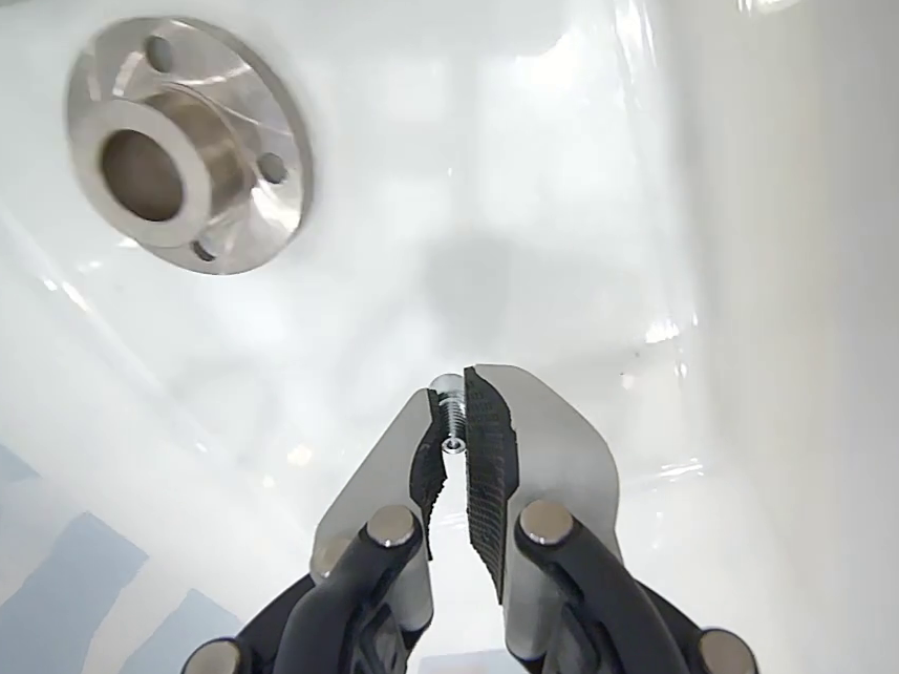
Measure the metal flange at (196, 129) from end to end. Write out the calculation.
Actual size: about 4.9 cm
Opposite edges: (128, 238), (248, 46)
Size in pixels = sqrt((248 - 128)^2 + (238 - 46)^2) = 226 px
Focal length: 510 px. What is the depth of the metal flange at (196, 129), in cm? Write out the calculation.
Depth = focal length * actual size / size in pixels = 510 * 4.9 / 226 = 11.1 cm
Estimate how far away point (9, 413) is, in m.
0.178
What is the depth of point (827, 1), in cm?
8.7
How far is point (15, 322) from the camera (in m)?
0.153
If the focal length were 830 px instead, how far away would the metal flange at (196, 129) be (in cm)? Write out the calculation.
Depth = focal length * actual size / size in pixels = 830 * 4.9 / 226 = 18.0 cm
